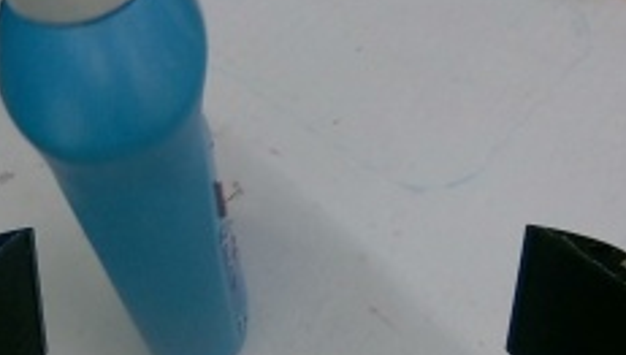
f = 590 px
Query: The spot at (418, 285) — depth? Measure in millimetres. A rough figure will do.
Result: 279
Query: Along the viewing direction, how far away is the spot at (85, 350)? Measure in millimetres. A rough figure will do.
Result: 251
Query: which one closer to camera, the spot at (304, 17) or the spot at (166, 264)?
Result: spot at (166, 264)
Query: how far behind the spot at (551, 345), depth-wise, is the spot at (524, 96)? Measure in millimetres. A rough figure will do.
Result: 255
